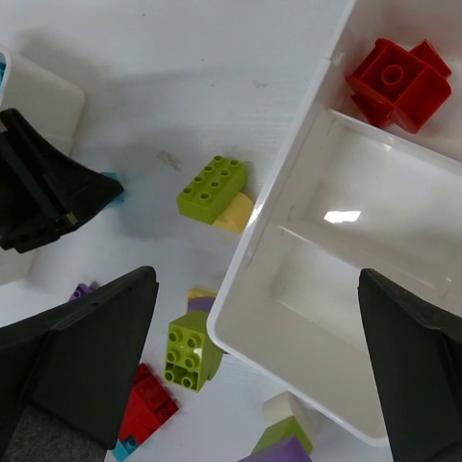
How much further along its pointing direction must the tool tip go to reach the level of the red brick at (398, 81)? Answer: Around 5.5 inches forward.
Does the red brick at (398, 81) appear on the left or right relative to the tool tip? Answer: It's right for the red brick at (398, 81).
